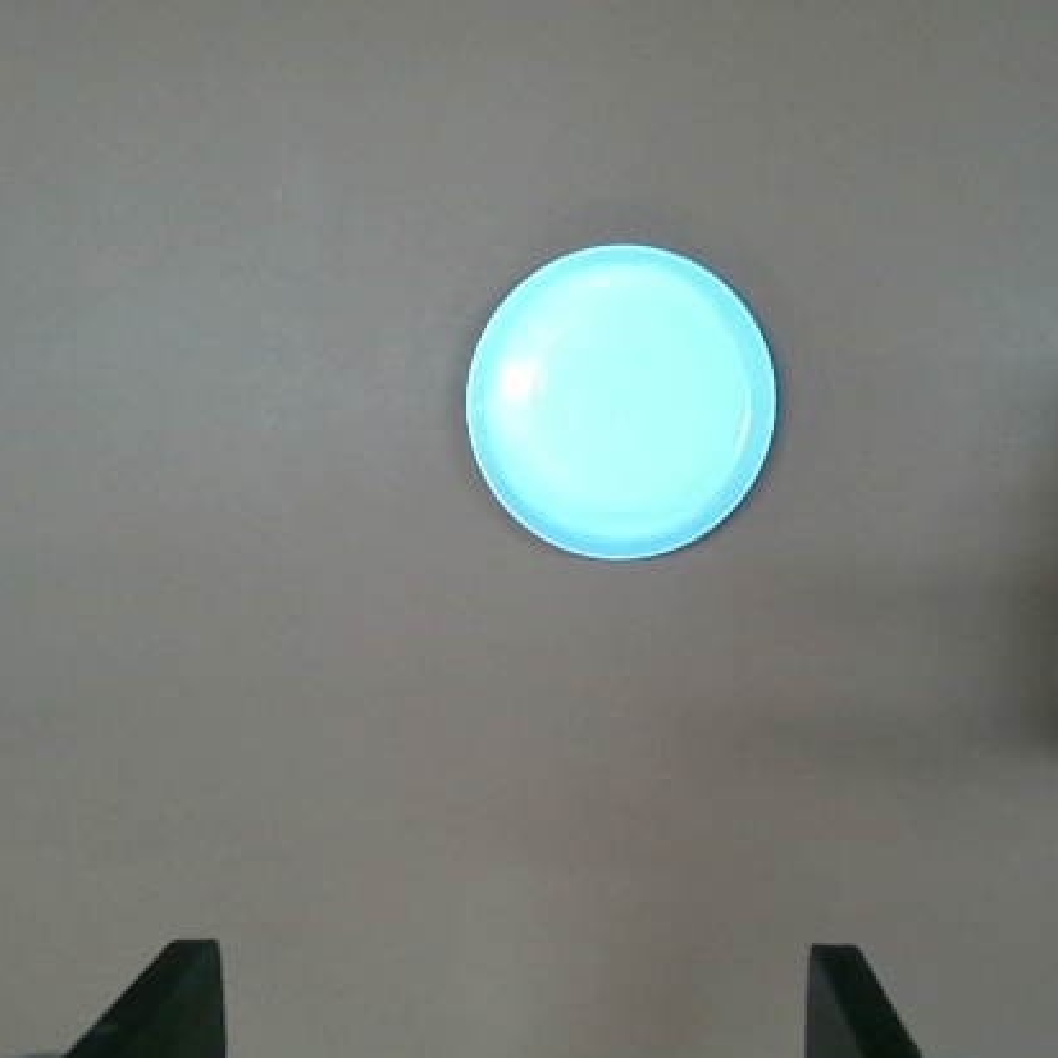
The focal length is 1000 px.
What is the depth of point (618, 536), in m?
0.62
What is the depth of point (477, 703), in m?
0.65
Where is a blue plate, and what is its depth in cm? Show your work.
Position in the image: (623, 370)
Opposite edges: (621, 247), (621, 559)
Size in the image = 559 − 247 = 312 px
Physical size ≈ 18.5 cm
Depth = focal length × physical size ÷ size in the image = 1000 × 18.5 ÷ 312 = 59.3 cm
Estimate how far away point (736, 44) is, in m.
0.57
